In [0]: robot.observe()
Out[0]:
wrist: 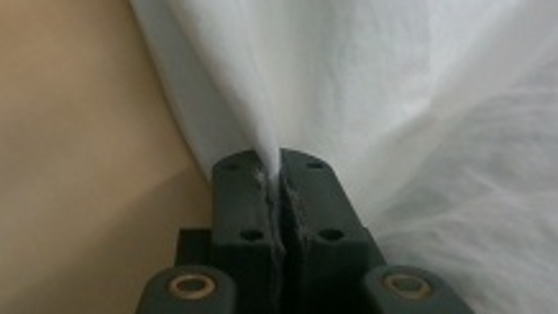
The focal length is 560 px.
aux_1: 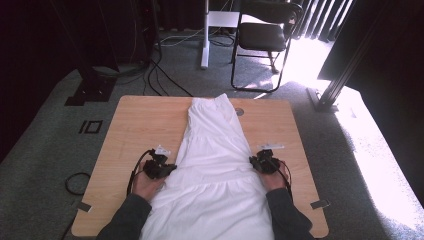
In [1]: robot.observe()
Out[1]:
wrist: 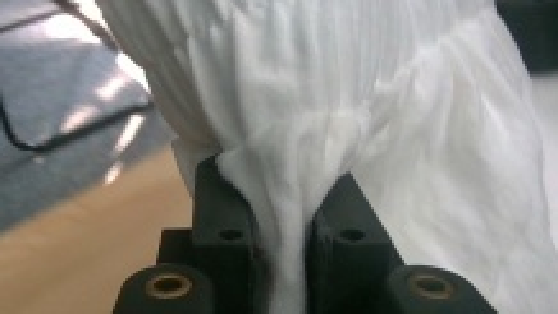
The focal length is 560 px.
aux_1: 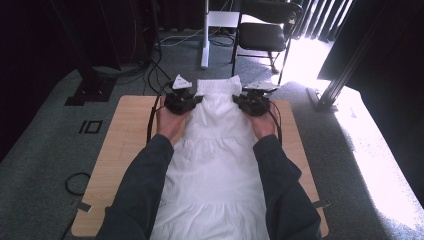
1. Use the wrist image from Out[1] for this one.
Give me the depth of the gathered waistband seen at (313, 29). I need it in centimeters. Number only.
10
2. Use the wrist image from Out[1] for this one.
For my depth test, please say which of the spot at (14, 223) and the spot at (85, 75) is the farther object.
spot at (85, 75)
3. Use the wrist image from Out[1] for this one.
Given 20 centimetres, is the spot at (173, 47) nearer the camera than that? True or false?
true
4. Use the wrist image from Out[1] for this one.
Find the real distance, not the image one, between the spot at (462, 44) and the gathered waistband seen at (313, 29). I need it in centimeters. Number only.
8
